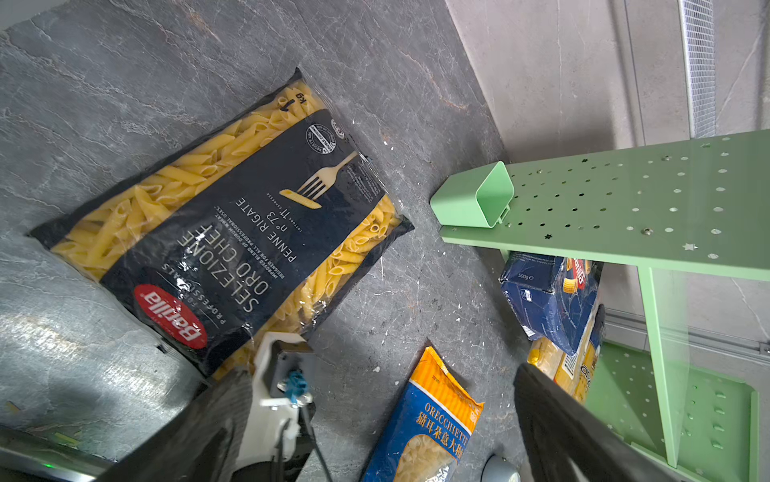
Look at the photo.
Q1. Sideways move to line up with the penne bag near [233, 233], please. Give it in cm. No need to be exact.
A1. Left by 12 centimeters.

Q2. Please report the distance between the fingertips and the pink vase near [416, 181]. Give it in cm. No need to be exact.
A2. No pink vase visible.

